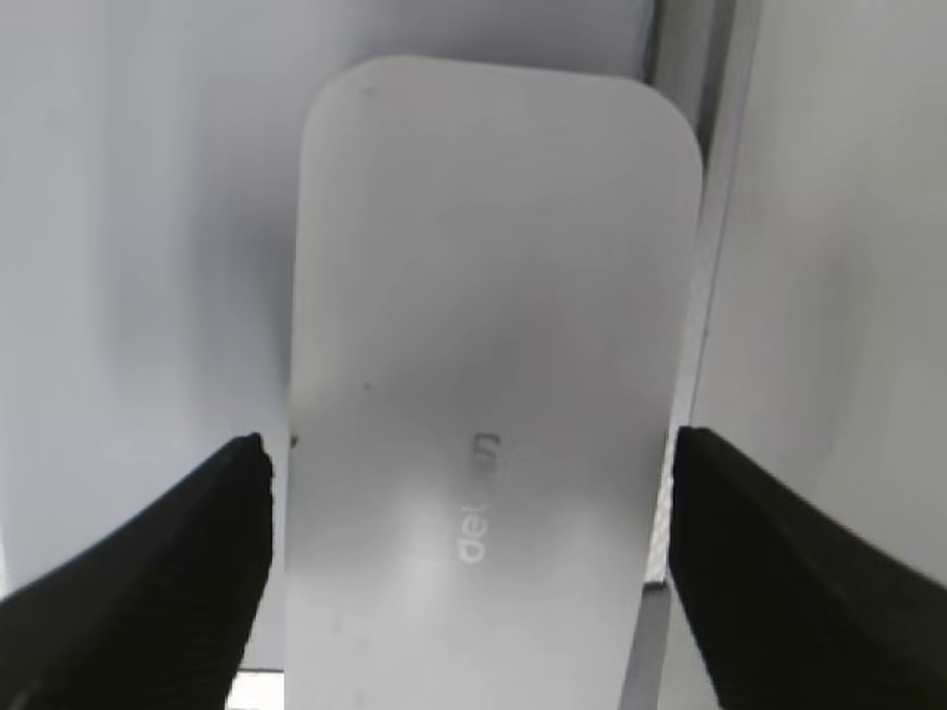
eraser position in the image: (490, 370)
